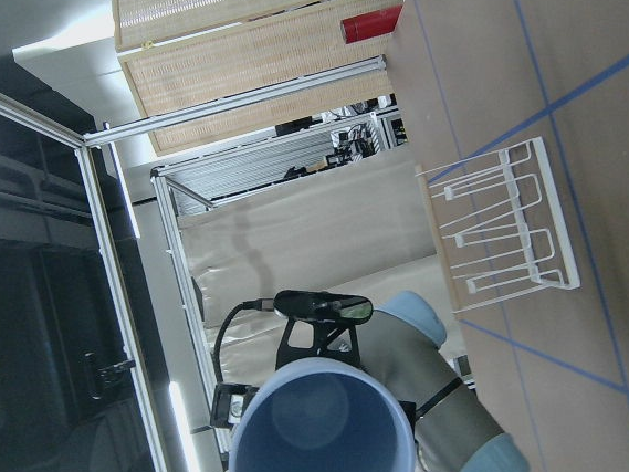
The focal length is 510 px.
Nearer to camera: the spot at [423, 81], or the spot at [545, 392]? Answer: spot at [545, 392]
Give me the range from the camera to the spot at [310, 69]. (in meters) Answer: 1.80
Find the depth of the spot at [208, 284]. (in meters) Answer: 1.85
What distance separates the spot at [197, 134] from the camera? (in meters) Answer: 1.84
